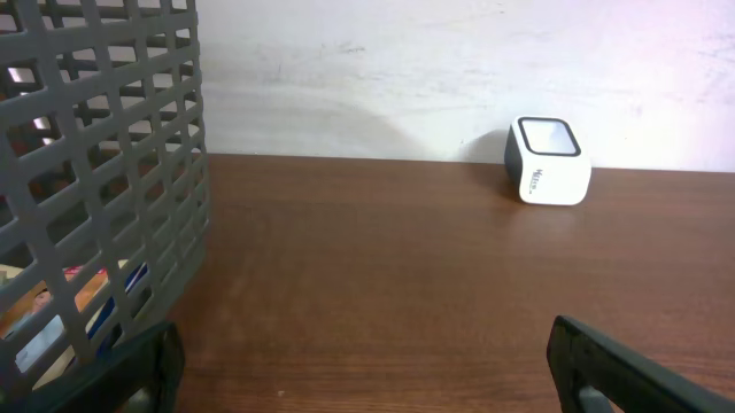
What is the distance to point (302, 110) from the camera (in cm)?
59.5

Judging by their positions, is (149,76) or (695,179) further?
(695,179)

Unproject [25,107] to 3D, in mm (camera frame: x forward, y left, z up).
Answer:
(149, 138, 41)

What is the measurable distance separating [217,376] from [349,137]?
429mm

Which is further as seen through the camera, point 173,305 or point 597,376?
point 173,305

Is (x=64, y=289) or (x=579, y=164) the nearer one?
(x=64, y=289)

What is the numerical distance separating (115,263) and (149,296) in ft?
0.219

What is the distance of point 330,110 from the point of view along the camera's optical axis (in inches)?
23.39

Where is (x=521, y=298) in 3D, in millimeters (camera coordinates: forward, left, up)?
(348, -144, -86)

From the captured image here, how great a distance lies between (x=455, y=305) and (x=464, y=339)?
38mm

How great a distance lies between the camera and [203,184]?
13.64 inches

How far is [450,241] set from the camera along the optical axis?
0.425m

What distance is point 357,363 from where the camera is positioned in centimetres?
28.1

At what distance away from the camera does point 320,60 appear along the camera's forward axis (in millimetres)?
555

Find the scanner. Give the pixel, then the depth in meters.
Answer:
(547, 163), 0.481 meters

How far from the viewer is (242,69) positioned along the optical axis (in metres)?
0.565

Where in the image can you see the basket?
(103, 172)

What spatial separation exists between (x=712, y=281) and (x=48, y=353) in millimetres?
541

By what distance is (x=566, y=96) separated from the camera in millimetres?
573
